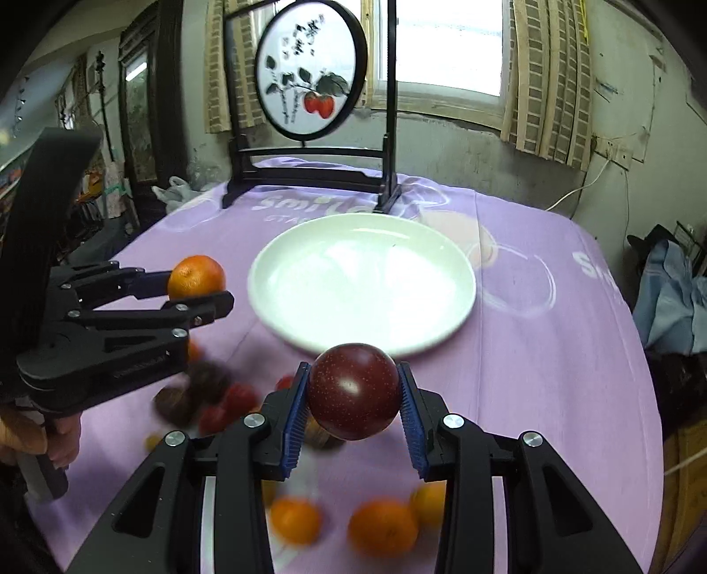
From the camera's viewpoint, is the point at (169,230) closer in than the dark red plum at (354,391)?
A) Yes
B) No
B
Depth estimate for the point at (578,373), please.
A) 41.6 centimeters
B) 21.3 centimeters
B
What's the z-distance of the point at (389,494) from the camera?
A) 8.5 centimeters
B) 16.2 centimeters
B
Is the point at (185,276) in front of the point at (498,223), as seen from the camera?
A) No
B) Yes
B
